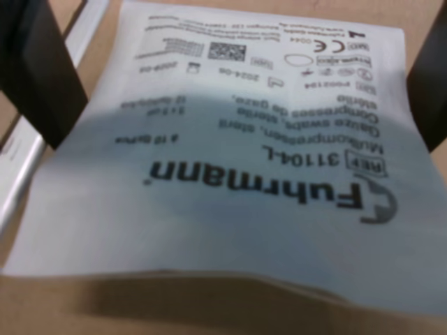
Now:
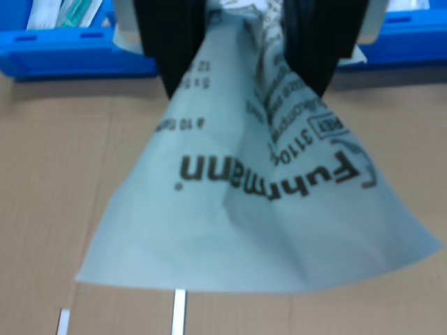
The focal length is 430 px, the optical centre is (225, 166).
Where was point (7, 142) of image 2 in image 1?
out of view
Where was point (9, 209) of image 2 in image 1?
out of view
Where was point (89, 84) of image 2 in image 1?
out of view
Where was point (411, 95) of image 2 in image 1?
out of view
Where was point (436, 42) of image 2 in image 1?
out of view
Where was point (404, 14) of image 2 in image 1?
out of view
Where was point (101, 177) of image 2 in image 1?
out of view
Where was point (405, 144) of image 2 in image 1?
out of view
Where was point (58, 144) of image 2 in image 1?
out of view
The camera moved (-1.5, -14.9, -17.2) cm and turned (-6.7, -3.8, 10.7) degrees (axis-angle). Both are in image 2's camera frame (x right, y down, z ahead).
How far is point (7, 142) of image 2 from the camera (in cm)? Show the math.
Match in image 1: out of view, so can't triangulate
Estimated depth ≈ 40.0 cm
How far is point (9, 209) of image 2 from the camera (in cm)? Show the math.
Match in image 1: out of view, so can't triangulate
Estimated depth ≈ 36.6 cm
